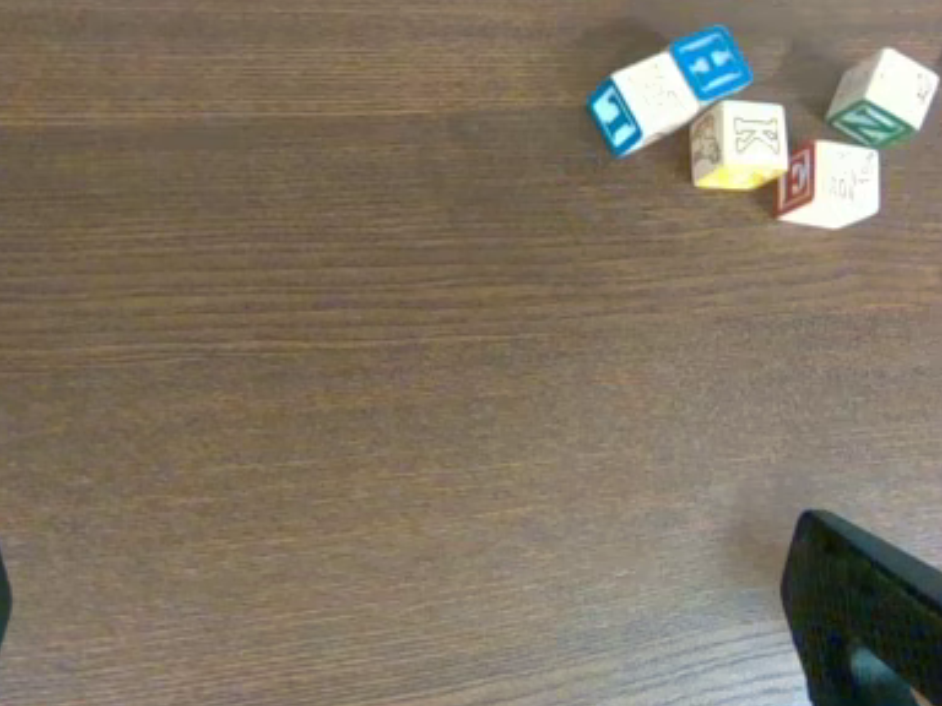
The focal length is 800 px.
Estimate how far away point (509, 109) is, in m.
0.37
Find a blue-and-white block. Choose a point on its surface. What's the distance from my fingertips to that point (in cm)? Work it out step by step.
Where the fingertips would meet: at (394, 560), depth ≈ 9.5 cm
Blue-and-white block: at (641, 104), depth ≈ 34.4 cm
Ahead = object depth − fingertip depth = 34.4 − 9.5 = 24.9 cm
Right of the fingertips ≈ 10.4 cm
Down from the fingertips ≈ -10.9 cm
Total distance = √(ahead² + right² + down²) = √(24.9² + 10.4² + (-10.9)²) = 29.1 cm
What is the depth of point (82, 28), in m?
0.35
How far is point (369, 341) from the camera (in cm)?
33.8
